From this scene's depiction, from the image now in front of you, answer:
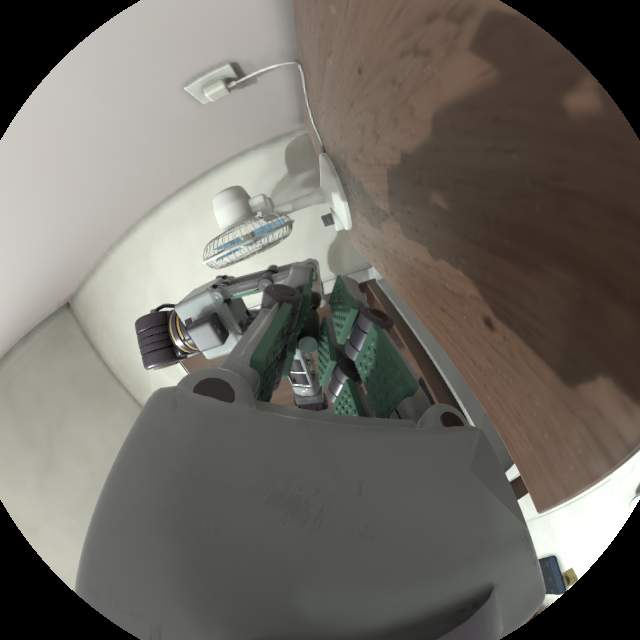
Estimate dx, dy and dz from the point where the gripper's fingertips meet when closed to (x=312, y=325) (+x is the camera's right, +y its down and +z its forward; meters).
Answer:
(-0.002, 0.004, 0.011)

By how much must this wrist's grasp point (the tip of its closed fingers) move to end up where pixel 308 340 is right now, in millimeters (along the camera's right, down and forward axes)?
(-4, 13, 2)

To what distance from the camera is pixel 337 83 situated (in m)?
0.139

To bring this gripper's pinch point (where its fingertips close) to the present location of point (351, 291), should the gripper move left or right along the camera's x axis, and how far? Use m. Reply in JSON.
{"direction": "right", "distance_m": 0.019}

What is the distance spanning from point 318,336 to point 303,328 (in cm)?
1.1

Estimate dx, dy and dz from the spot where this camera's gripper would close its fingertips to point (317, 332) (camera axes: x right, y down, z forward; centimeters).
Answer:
(0.1, 0.8, 0.9)

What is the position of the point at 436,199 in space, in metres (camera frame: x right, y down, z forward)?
(0.072, -0.074, 0.109)

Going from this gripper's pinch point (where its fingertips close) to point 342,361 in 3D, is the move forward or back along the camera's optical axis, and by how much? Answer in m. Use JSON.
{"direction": "back", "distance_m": 0.021}

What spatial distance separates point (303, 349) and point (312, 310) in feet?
0.111

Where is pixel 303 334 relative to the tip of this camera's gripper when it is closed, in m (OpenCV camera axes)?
(-0.007, 0.009, 0.003)

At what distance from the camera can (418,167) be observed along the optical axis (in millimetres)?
110

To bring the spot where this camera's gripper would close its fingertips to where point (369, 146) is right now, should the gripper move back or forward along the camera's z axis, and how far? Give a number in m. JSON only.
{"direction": "forward", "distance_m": 0.039}

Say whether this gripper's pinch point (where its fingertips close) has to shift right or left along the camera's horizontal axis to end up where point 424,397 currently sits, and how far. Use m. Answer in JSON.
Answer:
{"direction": "right", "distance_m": 0.036}

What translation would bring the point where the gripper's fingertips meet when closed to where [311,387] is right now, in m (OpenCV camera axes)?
(-0.025, 0.225, 0.583)

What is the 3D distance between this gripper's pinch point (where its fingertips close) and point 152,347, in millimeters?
244

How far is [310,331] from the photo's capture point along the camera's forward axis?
0.134 meters

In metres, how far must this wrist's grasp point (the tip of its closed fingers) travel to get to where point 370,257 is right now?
0.327

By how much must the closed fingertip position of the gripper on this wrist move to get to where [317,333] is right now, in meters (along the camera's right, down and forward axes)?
(0.001, 0.009, 0.008)

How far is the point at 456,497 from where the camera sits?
25 mm
